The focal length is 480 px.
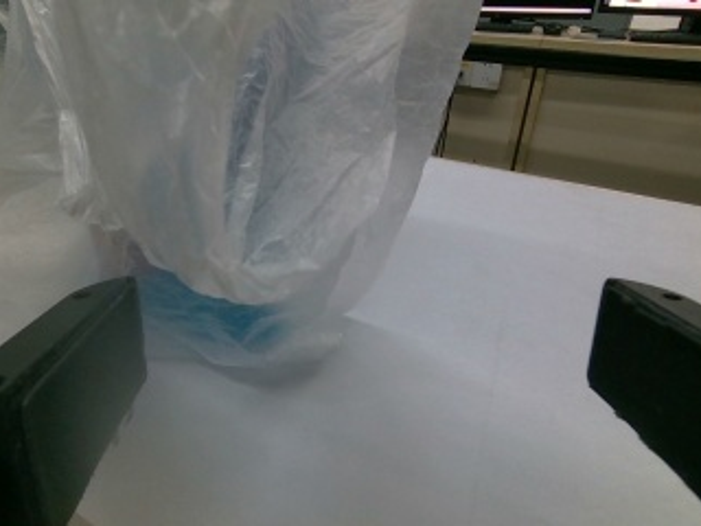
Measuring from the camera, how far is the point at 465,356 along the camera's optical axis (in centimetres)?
26.3

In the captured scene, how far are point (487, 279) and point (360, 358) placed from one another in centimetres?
12.3

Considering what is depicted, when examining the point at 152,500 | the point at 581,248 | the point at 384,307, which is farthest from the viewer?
the point at 581,248

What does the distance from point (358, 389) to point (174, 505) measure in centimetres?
9.8

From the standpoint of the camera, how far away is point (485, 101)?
1.530 m

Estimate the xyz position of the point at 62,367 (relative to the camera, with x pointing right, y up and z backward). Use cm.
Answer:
(-4.1, -1.5, -6.4)

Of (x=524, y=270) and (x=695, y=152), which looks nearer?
(x=524, y=270)

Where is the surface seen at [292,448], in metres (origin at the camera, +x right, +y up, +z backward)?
(-0.025, -0.080, -0.205)

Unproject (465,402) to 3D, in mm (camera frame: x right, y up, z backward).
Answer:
(55, -67, -233)

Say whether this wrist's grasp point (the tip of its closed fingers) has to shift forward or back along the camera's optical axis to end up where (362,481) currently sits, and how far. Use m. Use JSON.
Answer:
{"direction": "forward", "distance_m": 0.081}

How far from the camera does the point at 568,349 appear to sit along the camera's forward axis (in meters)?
0.272

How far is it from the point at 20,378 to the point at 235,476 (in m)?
0.152

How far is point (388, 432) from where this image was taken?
215mm

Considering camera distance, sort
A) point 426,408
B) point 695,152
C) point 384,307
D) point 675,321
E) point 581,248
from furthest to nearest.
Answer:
point 695,152, point 581,248, point 384,307, point 426,408, point 675,321

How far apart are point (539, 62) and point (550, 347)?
40.46 inches

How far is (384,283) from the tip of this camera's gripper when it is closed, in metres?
0.209

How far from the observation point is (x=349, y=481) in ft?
0.633

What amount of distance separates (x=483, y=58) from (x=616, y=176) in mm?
638

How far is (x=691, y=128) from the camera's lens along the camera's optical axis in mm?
1378

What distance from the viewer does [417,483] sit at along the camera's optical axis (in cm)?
19.4

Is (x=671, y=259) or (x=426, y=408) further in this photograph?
(x=671, y=259)

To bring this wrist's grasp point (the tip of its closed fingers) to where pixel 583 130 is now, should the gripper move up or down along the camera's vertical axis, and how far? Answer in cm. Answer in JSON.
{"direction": "up", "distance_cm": 40.5}

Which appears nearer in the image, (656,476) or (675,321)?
(675,321)

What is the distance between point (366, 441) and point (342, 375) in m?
0.041

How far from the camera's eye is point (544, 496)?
7.59 inches

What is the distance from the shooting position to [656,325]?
8.2 cm

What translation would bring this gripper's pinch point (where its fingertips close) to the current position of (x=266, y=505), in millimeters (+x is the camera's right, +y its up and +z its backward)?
(-34, -87, -68)
